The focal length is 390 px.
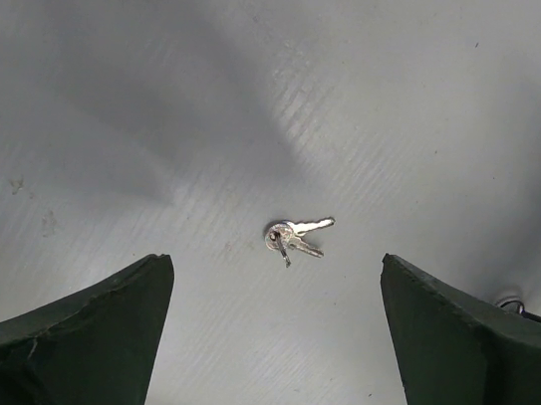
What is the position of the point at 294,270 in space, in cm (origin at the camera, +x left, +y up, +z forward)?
(-1.3, -3.7, 21.2)

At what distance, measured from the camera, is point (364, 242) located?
8.50 inches

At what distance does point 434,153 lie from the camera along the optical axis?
0.660ft

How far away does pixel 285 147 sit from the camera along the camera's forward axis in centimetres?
17.8

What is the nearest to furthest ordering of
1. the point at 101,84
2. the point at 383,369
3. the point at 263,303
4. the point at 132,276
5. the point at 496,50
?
the point at 132,276
the point at 101,84
the point at 496,50
the point at 263,303
the point at 383,369

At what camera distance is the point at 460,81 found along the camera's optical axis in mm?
186

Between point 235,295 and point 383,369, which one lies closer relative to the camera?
point 235,295

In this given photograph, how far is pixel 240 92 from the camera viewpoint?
16.2cm

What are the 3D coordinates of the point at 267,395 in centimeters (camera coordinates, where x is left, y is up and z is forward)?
(0.2, -12.9, 25.5)

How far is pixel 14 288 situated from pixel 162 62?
122mm

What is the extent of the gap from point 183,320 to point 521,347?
17.6 cm

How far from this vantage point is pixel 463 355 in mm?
80

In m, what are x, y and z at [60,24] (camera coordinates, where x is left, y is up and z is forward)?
(0.073, 0.062, 0.136)

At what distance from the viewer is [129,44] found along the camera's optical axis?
144 millimetres

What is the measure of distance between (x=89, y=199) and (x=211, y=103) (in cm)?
6.6

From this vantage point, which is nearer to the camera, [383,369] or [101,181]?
[101,181]

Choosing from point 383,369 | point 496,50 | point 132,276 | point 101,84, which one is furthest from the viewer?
point 383,369

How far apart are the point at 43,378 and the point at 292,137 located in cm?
13.4

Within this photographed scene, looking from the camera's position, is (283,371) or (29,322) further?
(283,371)

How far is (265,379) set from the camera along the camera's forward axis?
0.247 metres

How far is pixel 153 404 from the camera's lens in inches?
9.12

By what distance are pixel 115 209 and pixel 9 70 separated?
0.210ft
